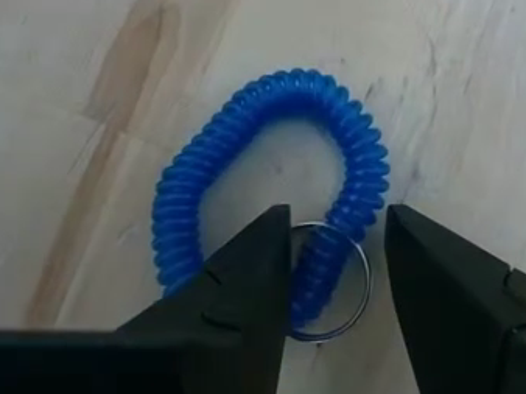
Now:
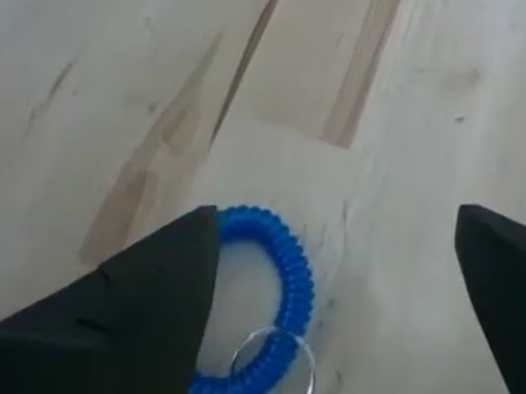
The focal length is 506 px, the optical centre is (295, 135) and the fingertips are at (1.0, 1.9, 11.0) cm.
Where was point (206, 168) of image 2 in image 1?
out of view
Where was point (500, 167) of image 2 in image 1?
out of view
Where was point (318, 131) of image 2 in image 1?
out of view
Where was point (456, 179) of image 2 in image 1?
out of view
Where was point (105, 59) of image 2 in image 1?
out of view
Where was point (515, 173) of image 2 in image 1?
out of view
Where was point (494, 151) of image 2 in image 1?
out of view
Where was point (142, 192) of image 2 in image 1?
[160, 31]
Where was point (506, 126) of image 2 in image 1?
out of view
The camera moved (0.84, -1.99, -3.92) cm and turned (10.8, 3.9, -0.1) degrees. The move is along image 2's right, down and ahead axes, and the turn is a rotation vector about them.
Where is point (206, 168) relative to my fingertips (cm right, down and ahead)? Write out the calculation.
Same point in image 1: out of view, so can't triangulate
Estimated depth ~ 16.2 cm
Right of the camera = (x - centre x) * depth / focal length = (206 - 295) * 16.2 / 506 = -2.8 cm
Down from the camera = (y - centre y) * depth / focal length = (168 - 135) * 16.2 / 506 = 1.1 cm
From the fingertips = (right, down, depth) - fingertips = (-2.8, 1.1, 16.2) - (1.0, 1.9, 11.0) = (-3.8, -0.8, 5.2) cm
Between the fingers? no
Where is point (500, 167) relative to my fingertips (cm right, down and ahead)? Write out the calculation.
Same point in image 1: out of view, so can't triangulate
Estimated depth ~ 17.3 cm
Right of the camera = (x - centre x) * depth / focal length = (500 - 295) * 17.3 / 506 = 7.0 cm
Down from the camera = (y - centre y) * depth / focal length = (167 - 135) * 17.3 / 506 = 1.1 cm
From the fingertips = (right, down, depth) - fingertips = (7.0, 1.1, 17.3) - (1.0, 1.9, 11.0) = (6.0, -0.8, 6.3) cm
Between the fingers? no
